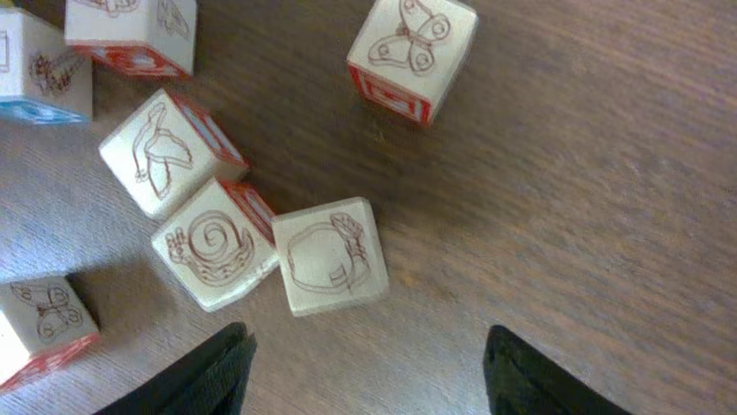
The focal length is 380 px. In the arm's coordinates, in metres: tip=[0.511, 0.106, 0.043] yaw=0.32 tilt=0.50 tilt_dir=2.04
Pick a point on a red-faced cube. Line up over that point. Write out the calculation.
Red-faced cube: at (47, 324)
Where the gripper would land: (376, 303)
Offset right in the image ≈ -0.120 m
Offset up in the image ≈ -0.007 m
Image right, in the arm's axes = (cos(yaw), sin(yaw)) = (cos(0.32), sin(0.32)) = (0.949, 0.315)
Image up, in the arm's axes = (-sin(yaw), cos(yaw)) = (-0.315, 0.949)
Move = offset right × image right + offset up × image up = -0.120 × (0.949, 0.315) + (-0.007) × (-0.315, 0.949) = (-0.112, -0.044) m
Target = tip + move = (0.511, 0.106) + (-0.112, -0.044) = (0.399, 0.062) m
Length of the move = √((-0.112)² + (-0.044)²) = 0.120 m
Lined up before moving (within 0.02 m)? 0.120 ≥ 0.02, so no
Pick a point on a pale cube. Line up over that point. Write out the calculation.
Pale cube: at (412, 40)
Where the gripper would land: (376, 303)
Offset right in the image ≈ 0.014 m
Offset up in the image ≈ 0.089 m
Image right, in the arm's axes = (cos(yaw), sin(yaw)) = (cos(0.32), sin(0.32)) = (0.949, 0.315)
Image up, in the arm's axes = (-sin(yaw), cos(yaw)) = (-0.315, 0.949)
Move = offset right × image right + offset up × image up = 0.014 × (0.949, 0.315) + 0.089 × (-0.315, 0.949) = (-0.015, 0.089) m
Target = tip + move = (0.511, 0.106) + (-0.015, 0.089) = (0.496, 0.195) m
Length of the move = √((-0.015)² + 0.089²) = 0.090 m
Lined up before moving (within 0.02 m)? 0.090 ≥ 0.02, so no
